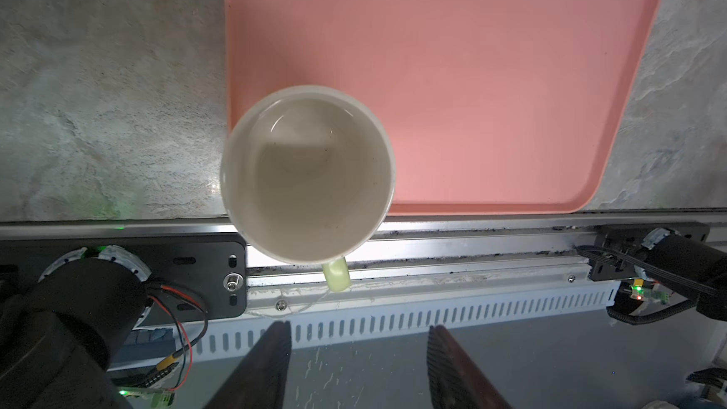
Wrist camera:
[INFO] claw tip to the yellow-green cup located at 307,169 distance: 14.9 centimetres
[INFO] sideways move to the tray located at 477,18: right by 10.4 centimetres
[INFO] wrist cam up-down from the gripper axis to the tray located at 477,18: up by 9.1 centimetres
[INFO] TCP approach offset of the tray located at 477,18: 20.7 centimetres
